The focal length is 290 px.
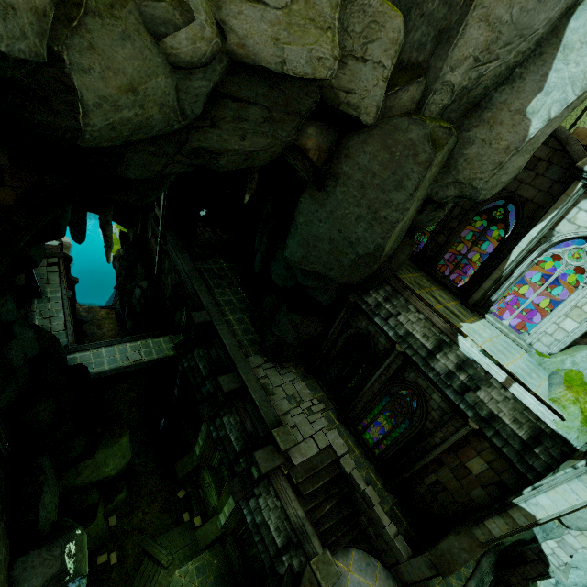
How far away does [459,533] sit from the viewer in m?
10.4

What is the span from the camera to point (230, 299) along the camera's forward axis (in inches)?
787

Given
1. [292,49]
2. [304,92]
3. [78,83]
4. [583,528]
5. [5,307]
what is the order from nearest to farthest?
[78,83]
[292,49]
[304,92]
[5,307]
[583,528]

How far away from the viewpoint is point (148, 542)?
16797mm

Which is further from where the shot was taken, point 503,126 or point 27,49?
point 503,126

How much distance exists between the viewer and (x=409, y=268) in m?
14.9

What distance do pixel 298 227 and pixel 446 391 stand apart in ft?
27.5

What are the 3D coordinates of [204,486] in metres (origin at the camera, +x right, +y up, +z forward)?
(-5.65, -12.19, 18.53)

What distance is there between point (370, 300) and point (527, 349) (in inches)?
258

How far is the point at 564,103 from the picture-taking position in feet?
25.9

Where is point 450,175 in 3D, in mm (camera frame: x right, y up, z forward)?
(5242, 3928, 9781)

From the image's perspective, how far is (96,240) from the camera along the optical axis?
133 ft

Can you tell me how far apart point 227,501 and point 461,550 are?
34.1ft

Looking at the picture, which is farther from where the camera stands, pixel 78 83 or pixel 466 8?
pixel 466 8

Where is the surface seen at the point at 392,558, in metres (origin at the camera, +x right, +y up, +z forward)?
(4.07, -10.92, 12.12)

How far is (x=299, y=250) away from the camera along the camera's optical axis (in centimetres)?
1198

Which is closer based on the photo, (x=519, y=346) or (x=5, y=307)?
(x=5, y=307)

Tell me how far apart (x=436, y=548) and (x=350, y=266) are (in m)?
10.6

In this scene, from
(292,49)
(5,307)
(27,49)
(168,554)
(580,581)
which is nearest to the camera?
(27,49)

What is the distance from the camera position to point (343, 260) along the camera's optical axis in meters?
11.6

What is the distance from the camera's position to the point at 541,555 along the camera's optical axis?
12.4 m

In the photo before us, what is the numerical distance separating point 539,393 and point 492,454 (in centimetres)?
267

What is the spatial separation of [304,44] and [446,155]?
226 inches
